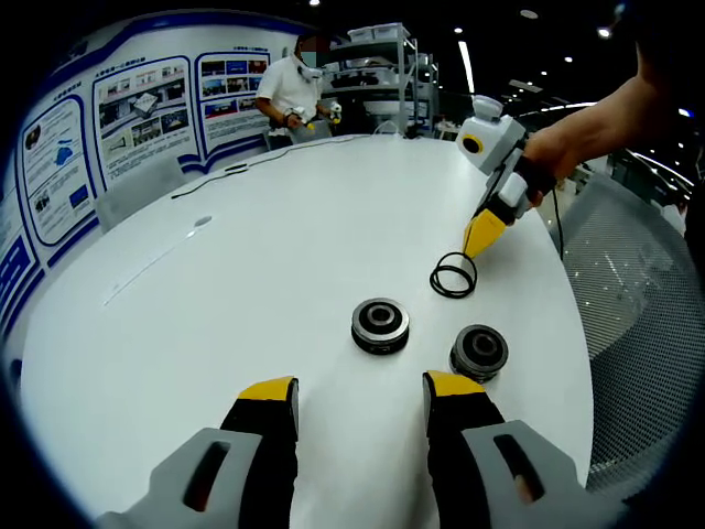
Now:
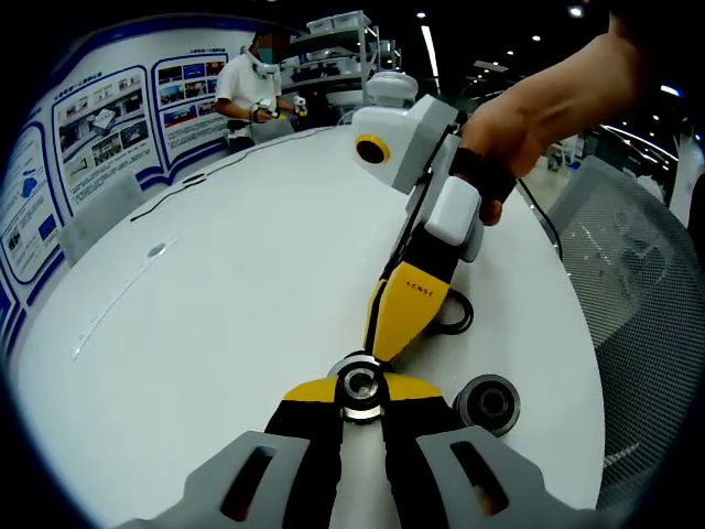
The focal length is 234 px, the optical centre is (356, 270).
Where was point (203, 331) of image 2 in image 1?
[248, 280]
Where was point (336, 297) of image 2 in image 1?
[365, 264]
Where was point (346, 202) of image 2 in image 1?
[379, 199]
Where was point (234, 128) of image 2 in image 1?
[274, 126]
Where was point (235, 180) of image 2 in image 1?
[277, 172]
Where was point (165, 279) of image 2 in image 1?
[213, 243]
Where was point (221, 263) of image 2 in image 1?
[268, 235]
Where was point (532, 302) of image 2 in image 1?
[529, 288]
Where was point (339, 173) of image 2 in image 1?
[374, 176]
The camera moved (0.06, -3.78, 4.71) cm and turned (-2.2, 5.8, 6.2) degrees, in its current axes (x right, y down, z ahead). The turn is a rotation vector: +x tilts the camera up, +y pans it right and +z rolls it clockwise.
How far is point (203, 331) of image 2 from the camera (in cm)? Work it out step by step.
Same point in image 1: (248, 280)
Lens distortion: too large to triangulate
Estimated depth: about 17.1 cm
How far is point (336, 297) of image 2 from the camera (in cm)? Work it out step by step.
Same point in image 1: (365, 264)
Lens distortion: small
Without the rotation = (365, 264) rotated by (2.2, -5.8, -6.2) degrees = (340, 255)
Disparity in y = 255 - 297 = -42 px
Pixels from centre = 255 - 270 = -15 px
Depth = (focal length * move down - pixels from centre * move ahead) / disparity = (234 * (-3.78) - (-15) * 4.71) / (-42) = (-884.52 - (-70.65)) / (-42) = -813.87 / (-42) = 19.4 cm
